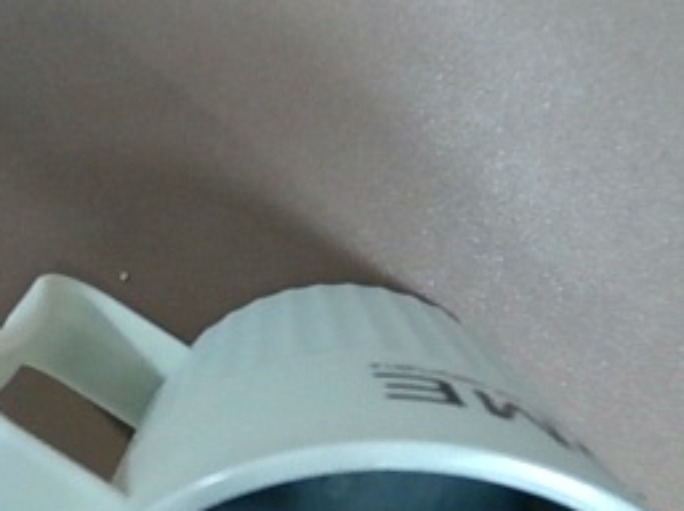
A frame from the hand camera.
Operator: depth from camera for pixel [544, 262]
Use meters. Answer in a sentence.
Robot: It's about 0.196 meters away.
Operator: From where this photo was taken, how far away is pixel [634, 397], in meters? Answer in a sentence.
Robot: It's 0.201 meters away.
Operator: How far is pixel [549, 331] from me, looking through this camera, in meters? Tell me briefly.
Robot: About 0.198 meters from the camera.
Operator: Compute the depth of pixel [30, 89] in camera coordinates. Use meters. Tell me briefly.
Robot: Around 0.184 meters.
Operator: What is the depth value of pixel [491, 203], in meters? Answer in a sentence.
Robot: I'd say 0.193 meters.
